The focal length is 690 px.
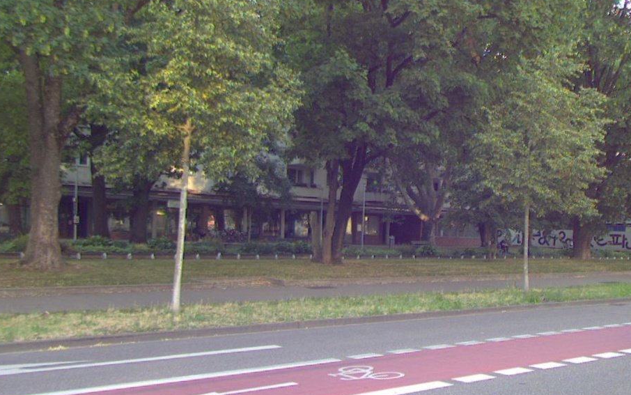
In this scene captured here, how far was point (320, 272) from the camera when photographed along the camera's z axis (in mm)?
20695

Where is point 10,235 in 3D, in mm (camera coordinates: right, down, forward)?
(-14123, 1748, 33477)

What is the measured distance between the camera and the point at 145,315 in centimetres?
1217

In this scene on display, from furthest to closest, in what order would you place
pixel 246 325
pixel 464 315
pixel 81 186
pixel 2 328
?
pixel 81 186
pixel 464 315
pixel 246 325
pixel 2 328

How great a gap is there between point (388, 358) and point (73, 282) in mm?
9975

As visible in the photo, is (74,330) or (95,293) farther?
(95,293)

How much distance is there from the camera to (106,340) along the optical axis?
10.4 m

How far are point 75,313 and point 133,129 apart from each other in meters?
3.26

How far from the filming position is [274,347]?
9.76 meters

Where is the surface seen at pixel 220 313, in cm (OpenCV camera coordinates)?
(-178, 210, 1311)

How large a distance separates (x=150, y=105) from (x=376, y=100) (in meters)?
7.73

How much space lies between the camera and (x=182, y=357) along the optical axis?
29.5 ft

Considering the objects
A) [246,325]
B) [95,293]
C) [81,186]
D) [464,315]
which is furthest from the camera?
[81,186]

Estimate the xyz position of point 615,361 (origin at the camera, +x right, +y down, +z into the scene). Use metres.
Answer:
(3.82, 2.01, 8.43)

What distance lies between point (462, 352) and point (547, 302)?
323 inches

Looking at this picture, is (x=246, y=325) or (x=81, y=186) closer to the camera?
(x=246, y=325)

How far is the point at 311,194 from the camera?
6313 centimetres

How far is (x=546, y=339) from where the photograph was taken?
1038 cm

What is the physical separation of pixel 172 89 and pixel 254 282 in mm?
7914

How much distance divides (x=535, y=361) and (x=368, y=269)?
13.8 metres

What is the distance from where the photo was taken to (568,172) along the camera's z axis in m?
18.1

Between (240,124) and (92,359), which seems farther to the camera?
(240,124)

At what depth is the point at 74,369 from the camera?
8.08m
